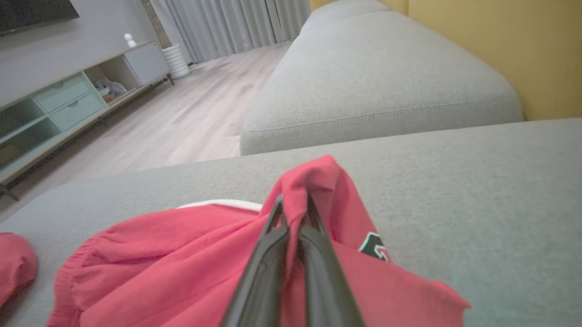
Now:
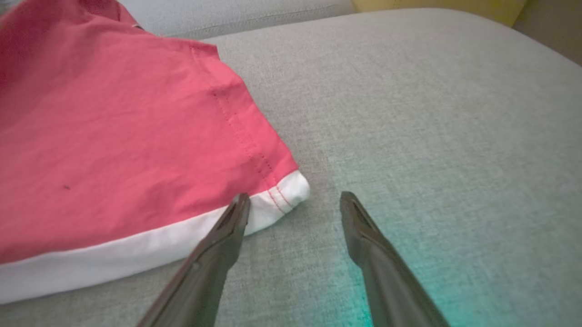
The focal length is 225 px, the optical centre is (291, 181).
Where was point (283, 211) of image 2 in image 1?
out of view
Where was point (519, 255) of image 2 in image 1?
out of view
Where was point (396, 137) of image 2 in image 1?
out of view
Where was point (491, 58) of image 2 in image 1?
out of view
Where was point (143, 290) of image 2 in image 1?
out of view
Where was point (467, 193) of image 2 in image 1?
out of view
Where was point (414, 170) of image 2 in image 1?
out of view
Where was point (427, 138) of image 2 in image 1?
out of view
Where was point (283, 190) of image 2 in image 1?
out of view
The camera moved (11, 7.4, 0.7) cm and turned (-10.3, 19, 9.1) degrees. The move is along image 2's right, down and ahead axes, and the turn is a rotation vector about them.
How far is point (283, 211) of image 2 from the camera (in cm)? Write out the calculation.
Match in image 1: out of view, so can't triangulate
Depth by eye ~ 10.9 cm
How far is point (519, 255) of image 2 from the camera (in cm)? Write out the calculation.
Match in image 1: out of view, so can't triangulate
Depth by eye ~ 9.6 cm
